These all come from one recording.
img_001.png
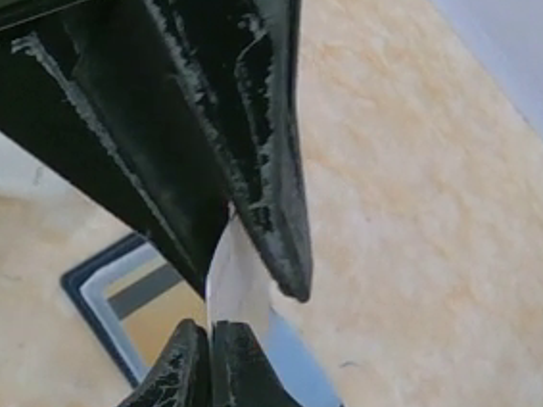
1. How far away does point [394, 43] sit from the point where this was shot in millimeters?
669 mm
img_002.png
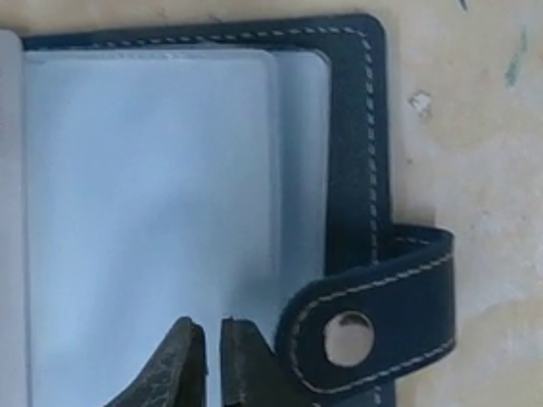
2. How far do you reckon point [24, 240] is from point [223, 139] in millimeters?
48 mm
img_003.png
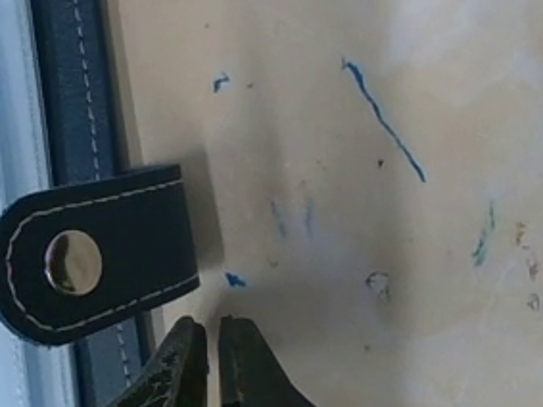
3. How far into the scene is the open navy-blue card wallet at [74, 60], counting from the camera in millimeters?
147 mm
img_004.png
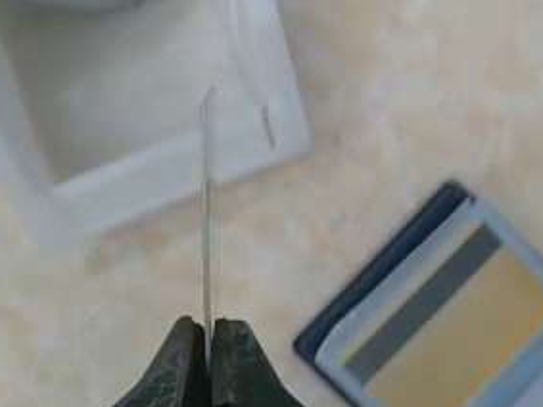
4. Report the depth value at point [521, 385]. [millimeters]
349 mm
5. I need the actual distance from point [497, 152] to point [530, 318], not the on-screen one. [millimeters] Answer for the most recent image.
75 mm
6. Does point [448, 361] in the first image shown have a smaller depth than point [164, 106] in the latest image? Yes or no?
no
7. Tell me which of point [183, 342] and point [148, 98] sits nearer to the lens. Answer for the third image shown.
point [183, 342]
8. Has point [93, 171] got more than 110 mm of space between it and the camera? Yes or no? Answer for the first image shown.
yes
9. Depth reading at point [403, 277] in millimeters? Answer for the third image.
145 mm
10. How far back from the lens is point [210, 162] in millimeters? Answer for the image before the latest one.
149 mm
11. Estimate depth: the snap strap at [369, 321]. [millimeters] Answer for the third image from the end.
147 mm
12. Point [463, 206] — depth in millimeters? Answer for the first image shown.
635 mm
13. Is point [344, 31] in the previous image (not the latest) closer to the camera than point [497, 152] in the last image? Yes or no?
yes
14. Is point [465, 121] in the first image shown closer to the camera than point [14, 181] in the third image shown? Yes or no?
no
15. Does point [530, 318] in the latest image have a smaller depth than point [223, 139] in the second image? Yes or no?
no
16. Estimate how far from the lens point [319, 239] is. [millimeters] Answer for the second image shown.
165 mm
